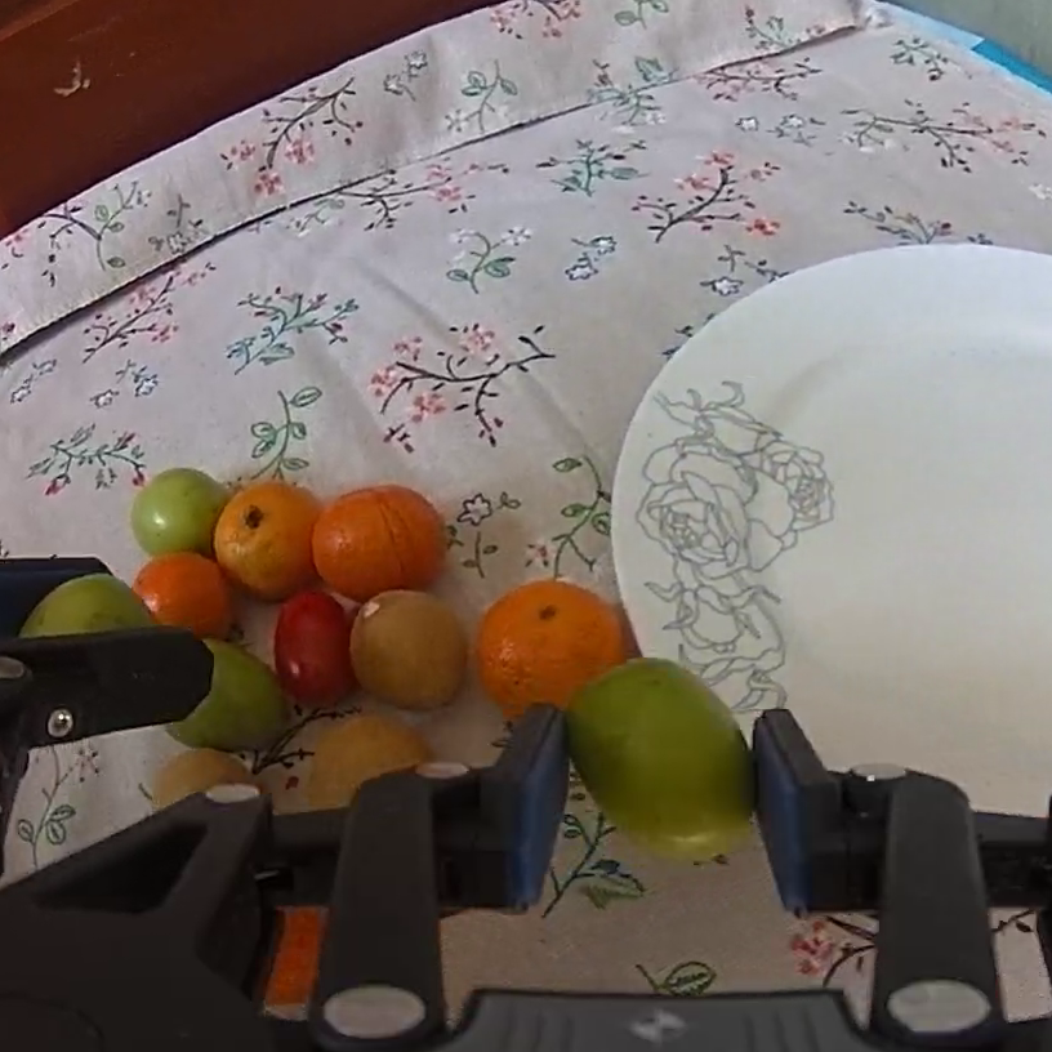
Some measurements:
Input: distance the white plate at (979, 512) and the oval green fruit at (664, 756)
(1) 10.0 in (2) 5.6 in
Output: 2
Input: Judging by the image, how wide do you think the oval green fruit at (664, 756) is?
(1) 1.4 in (2) 3.4 in (3) 0.9 in (4) 2.2 in
Output: 3
Input: Which is nearest the camera out of the oval green fruit at (664, 756) and the white plate?
(1) the white plate (2) the oval green fruit
Output: 2
